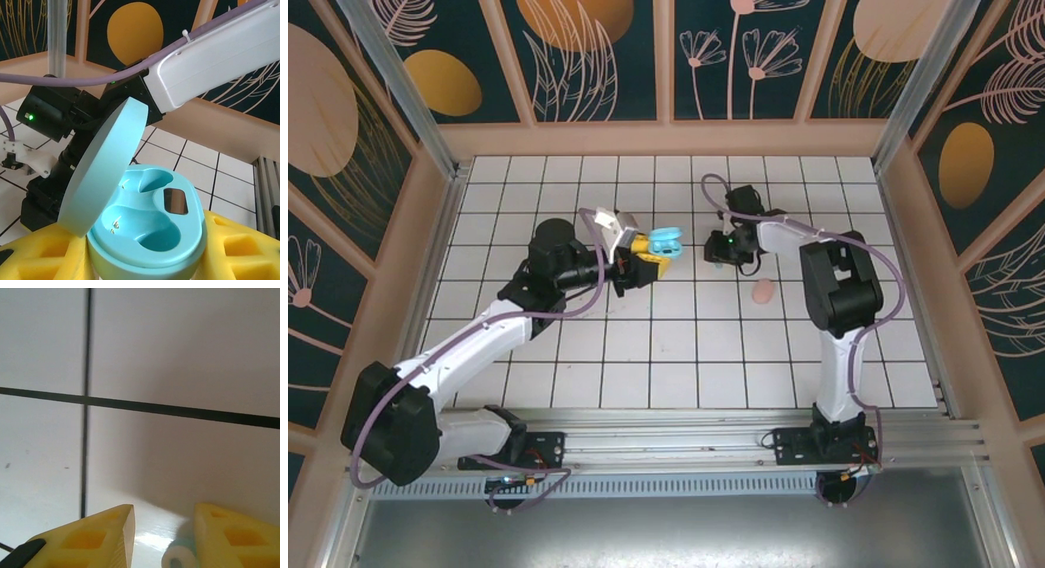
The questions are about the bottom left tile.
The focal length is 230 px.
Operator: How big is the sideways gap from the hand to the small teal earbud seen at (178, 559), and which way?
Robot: right by 0.6 cm
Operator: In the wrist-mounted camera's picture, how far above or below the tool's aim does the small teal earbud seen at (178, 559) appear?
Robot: down by 2.2 cm
